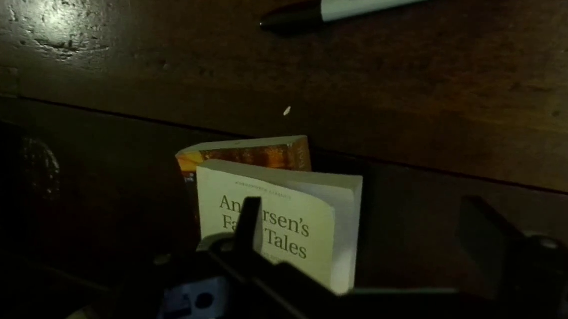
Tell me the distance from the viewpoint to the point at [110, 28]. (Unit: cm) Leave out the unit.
35.1
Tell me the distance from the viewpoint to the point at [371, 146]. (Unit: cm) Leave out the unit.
27.6
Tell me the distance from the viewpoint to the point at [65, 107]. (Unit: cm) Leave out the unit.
40.6
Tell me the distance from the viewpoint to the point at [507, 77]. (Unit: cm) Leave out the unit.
22.8
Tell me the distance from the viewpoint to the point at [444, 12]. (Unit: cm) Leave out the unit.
23.4
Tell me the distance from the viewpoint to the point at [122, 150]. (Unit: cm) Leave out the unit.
38.8
